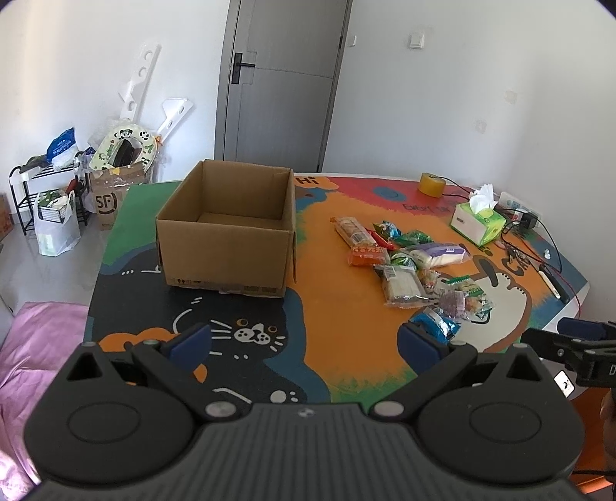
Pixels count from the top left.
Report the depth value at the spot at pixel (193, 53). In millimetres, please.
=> 1402 millimetres
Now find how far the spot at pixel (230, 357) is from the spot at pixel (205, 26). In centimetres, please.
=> 197.2 centimetres
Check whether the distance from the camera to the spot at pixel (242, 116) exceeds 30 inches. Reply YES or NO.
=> YES
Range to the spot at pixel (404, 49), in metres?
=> 1.193 metres
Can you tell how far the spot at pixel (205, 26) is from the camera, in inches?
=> 51.6 inches
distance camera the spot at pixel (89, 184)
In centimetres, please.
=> 134.6 centimetres
